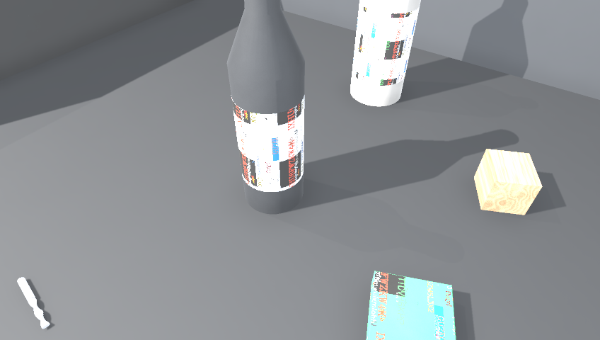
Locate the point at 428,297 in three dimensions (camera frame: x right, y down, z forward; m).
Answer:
(0.123, 0.122, 0.371)

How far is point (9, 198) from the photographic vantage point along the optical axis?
1.631 ft

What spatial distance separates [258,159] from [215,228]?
10.8 centimetres

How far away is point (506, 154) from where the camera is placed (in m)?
0.486

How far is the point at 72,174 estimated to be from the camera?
20.85 inches

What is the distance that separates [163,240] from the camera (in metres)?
0.451

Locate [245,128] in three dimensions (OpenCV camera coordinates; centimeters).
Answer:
(-5.5, -4.2, 39.7)

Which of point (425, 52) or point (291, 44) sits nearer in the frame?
point (291, 44)

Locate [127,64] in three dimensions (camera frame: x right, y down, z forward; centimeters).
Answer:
(-33.5, -20.5, 75.2)

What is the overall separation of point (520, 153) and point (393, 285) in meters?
0.253

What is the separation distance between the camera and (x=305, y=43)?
81.8 cm

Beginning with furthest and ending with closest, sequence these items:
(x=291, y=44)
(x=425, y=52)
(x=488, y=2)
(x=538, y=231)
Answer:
(x=425, y=52), (x=488, y=2), (x=538, y=231), (x=291, y=44)

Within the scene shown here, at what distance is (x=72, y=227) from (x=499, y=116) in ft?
2.095

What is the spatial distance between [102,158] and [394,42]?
45.4 centimetres

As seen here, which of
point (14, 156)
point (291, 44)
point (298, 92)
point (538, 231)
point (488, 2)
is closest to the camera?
point (291, 44)

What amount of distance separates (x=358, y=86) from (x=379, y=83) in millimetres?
39

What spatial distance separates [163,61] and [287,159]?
1.531 feet

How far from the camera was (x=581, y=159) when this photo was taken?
555 millimetres

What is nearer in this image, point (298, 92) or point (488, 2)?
point (298, 92)

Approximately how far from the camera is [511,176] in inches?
17.99

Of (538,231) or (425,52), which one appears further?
(425,52)

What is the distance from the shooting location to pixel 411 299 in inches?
14.57

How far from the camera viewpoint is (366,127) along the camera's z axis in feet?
1.998
